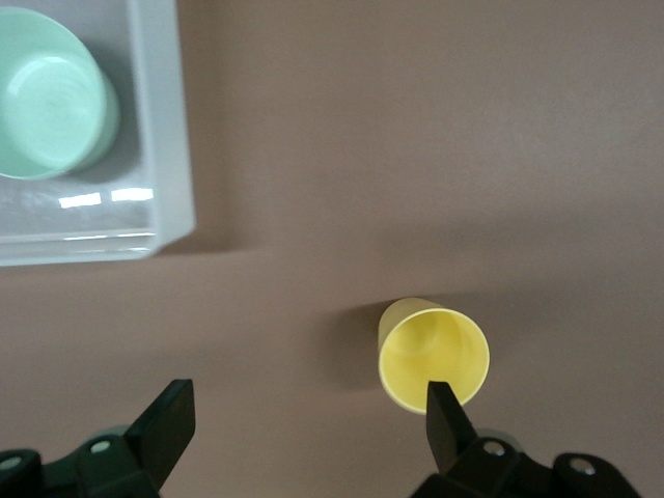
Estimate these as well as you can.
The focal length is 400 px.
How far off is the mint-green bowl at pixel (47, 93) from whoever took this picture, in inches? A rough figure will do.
Approximately 13 inches.
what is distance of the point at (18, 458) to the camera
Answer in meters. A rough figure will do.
Approximately 0.10 meters.
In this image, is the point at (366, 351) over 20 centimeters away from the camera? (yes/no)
Yes.
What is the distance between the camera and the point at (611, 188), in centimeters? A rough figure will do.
Approximately 35 centimeters.
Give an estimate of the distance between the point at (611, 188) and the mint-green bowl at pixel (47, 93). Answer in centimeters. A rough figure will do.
Approximately 49 centimeters.
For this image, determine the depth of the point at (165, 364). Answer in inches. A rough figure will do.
Approximately 14 inches.
